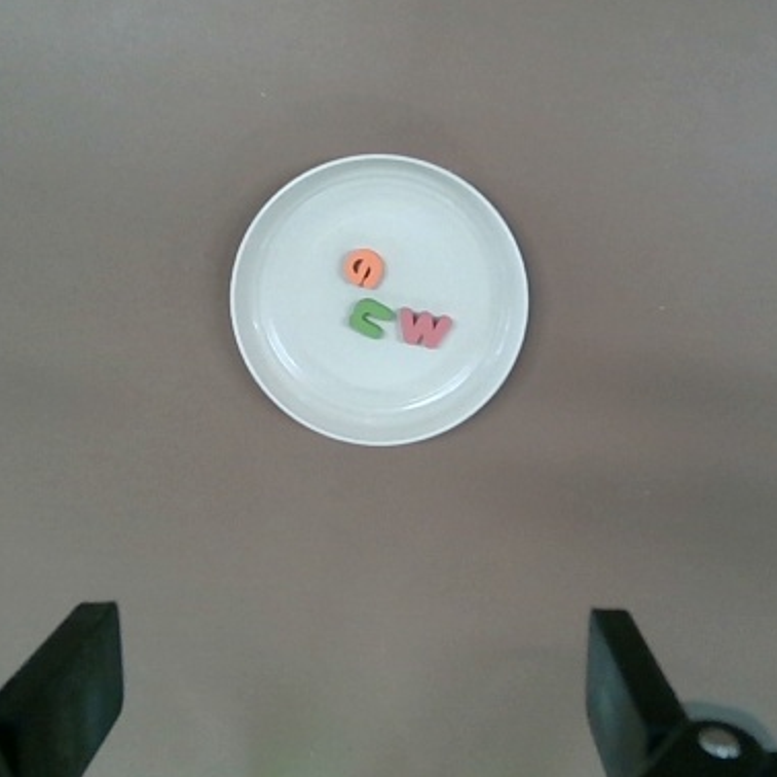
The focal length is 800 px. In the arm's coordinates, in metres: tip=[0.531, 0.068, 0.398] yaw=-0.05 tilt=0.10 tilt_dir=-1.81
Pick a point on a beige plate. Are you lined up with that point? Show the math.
Beige plate: at (305, 366)
Going straight down, the gripper lands at: (403, 301)
Gap right in the image ~ -0.069 m
Gap up in the image ~ -0.045 m
Image right, in the arm's axes = (cos(yaw), sin(yaw)) = (cos(-0.05), sin(-0.05)) = (0.999, -0.050)
Image up, in the arm's axes = (-sin(yaw), cos(yaw)) = (0.050, 0.999)
Move = gap right * image right + gap up * image up = -0.069 * (0.999, -0.050) + (-0.045) * (0.050, 0.999) = (-0.071, -0.042) m
Goal = tip + move = (0.531, 0.068) + (-0.071, -0.042) = (0.460, 0.026) m
Length of the move = sqrt((-0.071)**2 + (-0.042)**2) = 0.082 m
Lined up (within 0.02 m)? 0.082 >= 0.02, so no
